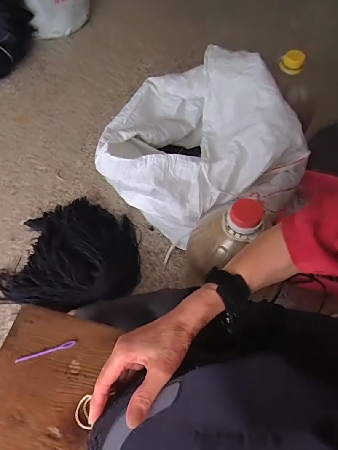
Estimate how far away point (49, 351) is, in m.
0.441
